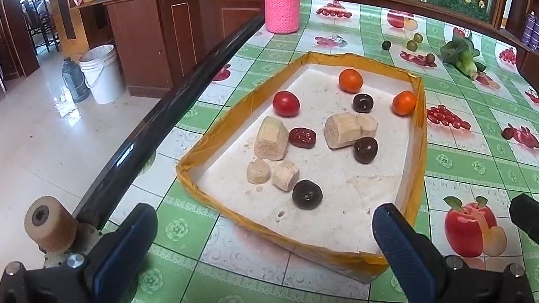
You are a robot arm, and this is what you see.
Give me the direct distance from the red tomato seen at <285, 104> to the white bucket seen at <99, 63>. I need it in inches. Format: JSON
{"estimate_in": 66.9}
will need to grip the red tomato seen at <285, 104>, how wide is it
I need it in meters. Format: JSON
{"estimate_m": 0.032}
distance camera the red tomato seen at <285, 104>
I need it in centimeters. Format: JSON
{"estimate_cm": 30.5}
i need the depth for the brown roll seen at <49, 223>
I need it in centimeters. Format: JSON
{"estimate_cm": 10.6}
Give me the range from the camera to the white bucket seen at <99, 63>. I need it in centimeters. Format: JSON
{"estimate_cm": 148.6}
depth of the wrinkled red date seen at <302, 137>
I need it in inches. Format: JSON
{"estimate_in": 10.7}
